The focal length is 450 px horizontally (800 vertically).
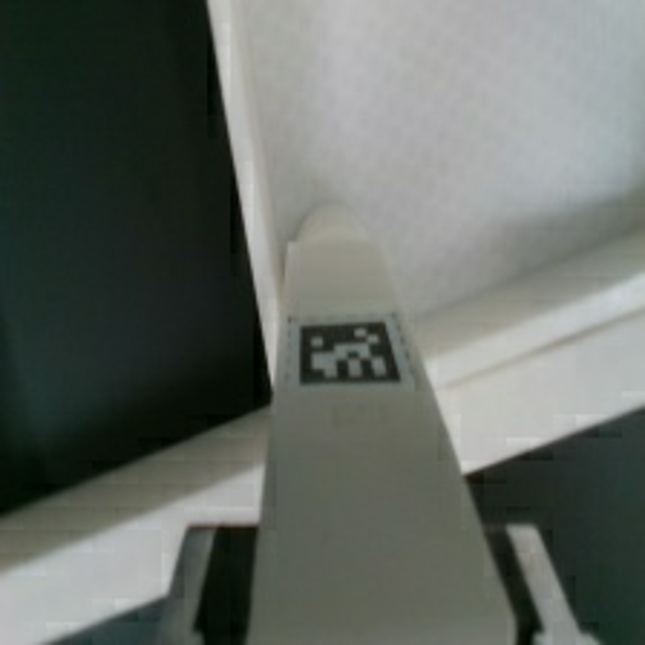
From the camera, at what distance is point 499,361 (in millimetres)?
167

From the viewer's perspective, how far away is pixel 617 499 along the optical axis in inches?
8.24

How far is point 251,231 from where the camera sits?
0.511 feet

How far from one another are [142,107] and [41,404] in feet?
0.277

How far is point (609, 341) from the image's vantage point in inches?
6.54

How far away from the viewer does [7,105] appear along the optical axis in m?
0.172

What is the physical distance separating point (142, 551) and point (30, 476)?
67 millimetres

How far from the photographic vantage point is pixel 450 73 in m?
0.175

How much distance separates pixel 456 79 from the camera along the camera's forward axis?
175 mm

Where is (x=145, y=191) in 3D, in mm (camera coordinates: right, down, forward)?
(-71, -28, 179)

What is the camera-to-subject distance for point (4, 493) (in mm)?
198

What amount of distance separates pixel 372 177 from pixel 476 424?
6.6 cm

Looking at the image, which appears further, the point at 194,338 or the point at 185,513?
the point at 194,338

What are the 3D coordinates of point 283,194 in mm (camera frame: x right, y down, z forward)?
(-17, -28, 180)

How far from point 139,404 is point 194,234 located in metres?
0.049

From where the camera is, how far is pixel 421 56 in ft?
0.568

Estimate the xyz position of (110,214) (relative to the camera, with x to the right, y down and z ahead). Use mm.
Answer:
(-85, -23, 180)

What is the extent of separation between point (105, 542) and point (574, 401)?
17.6 cm

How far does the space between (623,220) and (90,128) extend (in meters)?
0.213
